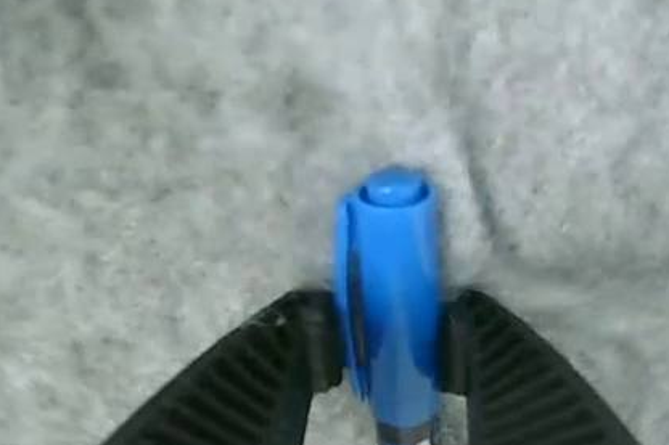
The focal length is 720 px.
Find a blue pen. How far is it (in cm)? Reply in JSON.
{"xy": [386, 222], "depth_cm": 11.6}
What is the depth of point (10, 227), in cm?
12.2
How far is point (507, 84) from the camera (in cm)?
11.4
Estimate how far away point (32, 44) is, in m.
0.111
